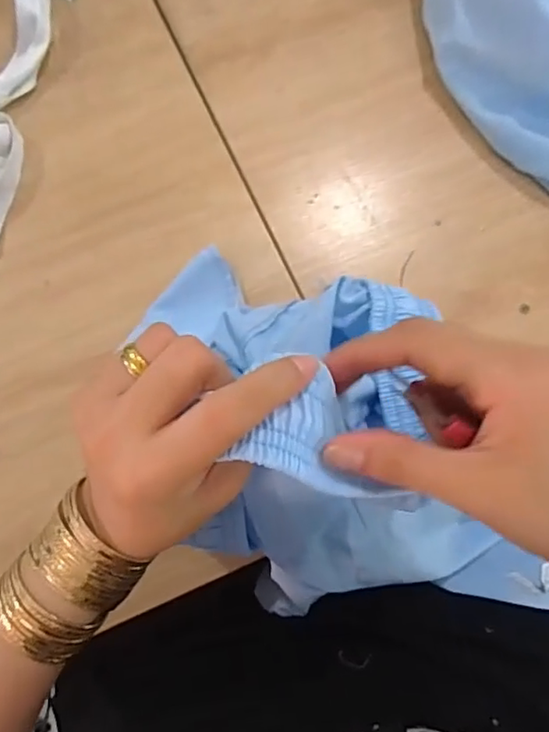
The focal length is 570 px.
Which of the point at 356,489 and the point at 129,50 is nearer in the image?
the point at 356,489

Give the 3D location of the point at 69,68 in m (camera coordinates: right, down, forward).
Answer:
(-0.176, -0.253, 0.458)

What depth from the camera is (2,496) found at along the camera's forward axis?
397 mm

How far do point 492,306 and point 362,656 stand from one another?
266mm

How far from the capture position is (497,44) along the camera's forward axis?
427 mm

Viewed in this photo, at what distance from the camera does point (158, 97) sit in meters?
0.460

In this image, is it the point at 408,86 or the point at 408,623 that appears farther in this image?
the point at 408,86

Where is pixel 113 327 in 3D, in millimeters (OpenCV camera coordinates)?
(-128, -31, 432)

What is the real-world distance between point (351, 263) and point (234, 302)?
0.095m

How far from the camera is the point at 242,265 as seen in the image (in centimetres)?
44.2

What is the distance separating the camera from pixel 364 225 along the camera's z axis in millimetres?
449

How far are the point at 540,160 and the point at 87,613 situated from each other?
44.2cm

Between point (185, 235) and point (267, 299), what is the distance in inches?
3.35

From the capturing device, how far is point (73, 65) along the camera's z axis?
45.8 centimetres

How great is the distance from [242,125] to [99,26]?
0.513 feet

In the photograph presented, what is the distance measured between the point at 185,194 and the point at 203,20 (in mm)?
157

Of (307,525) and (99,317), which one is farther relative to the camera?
(99,317)

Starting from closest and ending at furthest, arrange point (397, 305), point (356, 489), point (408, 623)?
point (356, 489), point (397, 305), point (408, 623)

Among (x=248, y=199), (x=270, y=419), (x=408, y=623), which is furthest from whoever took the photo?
(x=248, y=199)

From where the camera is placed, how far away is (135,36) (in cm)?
46.7

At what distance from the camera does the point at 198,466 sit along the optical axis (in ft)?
0.610

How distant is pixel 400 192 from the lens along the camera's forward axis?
18.09 inches

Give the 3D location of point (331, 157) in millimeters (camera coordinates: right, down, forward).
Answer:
(44, -168, 459)
